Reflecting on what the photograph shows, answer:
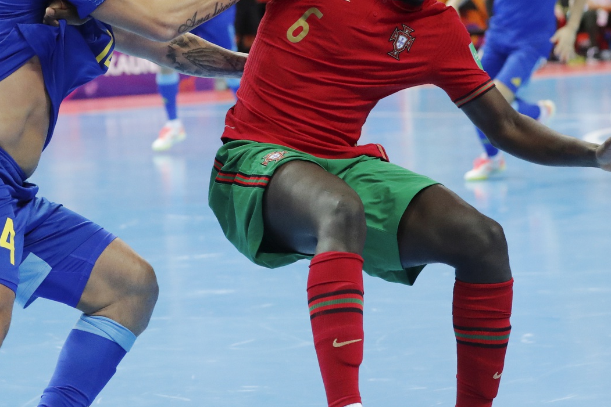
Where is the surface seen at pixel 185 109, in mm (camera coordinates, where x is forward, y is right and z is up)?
(15348, -1358, 1070)

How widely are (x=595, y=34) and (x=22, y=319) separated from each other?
589 inches

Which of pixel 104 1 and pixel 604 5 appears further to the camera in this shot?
pixel 604 5

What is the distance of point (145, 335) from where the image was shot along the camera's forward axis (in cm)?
546

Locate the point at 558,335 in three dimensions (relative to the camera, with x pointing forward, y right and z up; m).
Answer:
(5.19, 0.98, -0.51)

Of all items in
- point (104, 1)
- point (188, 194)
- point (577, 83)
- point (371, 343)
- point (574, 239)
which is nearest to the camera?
point (104, 1)

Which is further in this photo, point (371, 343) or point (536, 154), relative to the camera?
point (371, 343)

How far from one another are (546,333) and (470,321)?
5.63ft

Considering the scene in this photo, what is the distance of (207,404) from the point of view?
445 centimetres

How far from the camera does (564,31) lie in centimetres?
991

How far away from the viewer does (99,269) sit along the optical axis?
3.68 meters

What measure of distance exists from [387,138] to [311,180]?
8.48m

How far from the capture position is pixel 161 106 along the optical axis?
15536 millimetres

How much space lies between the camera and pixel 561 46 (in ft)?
32.3

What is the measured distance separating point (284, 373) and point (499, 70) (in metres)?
5.82

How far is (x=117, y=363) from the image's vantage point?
146 inches

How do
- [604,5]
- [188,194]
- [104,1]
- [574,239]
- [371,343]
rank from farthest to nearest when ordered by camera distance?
[604,5]
[188,194]
[574,239]
[371,343]
[104,1]

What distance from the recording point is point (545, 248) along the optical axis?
705 cm

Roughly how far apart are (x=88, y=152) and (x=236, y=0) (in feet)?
26.6

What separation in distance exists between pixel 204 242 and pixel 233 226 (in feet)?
12.5

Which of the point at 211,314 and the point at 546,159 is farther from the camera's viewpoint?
the point at 211,314

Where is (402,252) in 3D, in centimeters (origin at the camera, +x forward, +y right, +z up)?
(364, 26, -13)

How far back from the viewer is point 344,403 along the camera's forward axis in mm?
3253
